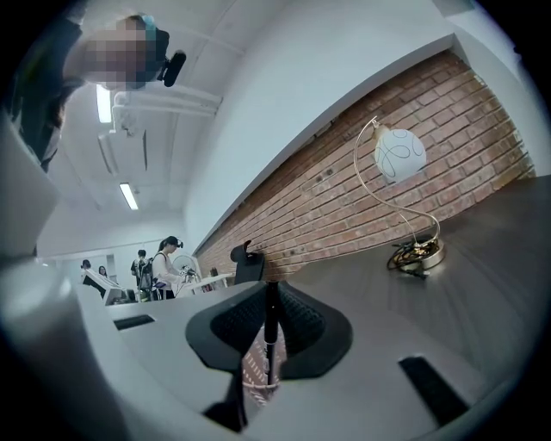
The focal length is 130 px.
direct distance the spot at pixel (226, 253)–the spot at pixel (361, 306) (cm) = 182.3
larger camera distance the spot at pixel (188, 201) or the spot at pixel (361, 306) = spot at pixel (188, 201)
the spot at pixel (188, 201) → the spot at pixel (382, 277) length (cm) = 367.8
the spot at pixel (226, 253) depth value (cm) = 177.6
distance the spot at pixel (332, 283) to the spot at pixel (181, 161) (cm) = 324.7
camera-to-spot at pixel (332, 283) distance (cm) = 37.8
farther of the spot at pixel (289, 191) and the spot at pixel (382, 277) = spot at pixel (289, 191)
